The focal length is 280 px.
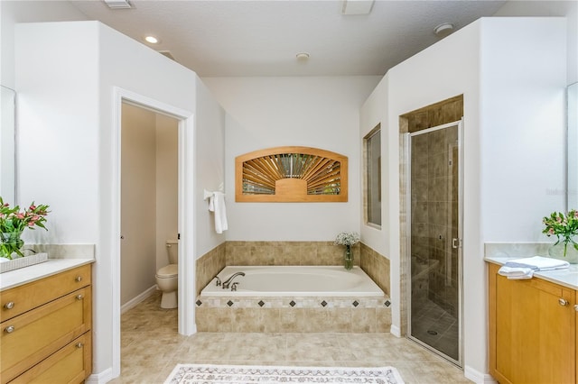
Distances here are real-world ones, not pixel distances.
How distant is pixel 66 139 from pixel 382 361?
2.83 m

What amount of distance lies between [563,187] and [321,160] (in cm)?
229

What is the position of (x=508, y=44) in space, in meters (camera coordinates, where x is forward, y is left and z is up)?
(1.93, -1.52, 1.02)

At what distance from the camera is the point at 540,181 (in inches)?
75.9

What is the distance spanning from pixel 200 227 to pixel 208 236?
0.23 metres

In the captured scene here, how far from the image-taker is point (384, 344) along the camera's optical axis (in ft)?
7.97

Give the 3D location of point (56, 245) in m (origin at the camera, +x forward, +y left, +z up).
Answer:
(1.89, 1.58, -0.36)

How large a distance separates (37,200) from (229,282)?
72.4 inches

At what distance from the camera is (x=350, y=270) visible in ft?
11.2

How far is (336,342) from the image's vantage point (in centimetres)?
248

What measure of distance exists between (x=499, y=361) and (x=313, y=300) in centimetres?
141

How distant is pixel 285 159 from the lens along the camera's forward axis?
367cm

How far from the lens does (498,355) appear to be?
1829 millimetres

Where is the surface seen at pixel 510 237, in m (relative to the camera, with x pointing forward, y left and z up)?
(1.94, -1.54, -0.32)

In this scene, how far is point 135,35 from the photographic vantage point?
106 inches

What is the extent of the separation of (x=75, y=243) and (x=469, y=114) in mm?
2908

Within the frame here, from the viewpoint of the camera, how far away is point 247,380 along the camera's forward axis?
6.43ft

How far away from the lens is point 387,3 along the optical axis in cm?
225

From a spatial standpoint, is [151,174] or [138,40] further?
[151,174]

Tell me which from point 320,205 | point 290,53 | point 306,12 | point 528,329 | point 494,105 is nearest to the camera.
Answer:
point 528,329

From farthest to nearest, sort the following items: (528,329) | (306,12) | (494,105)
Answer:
(306,12), (494,105), (528,329)

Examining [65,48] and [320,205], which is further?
[320,205]
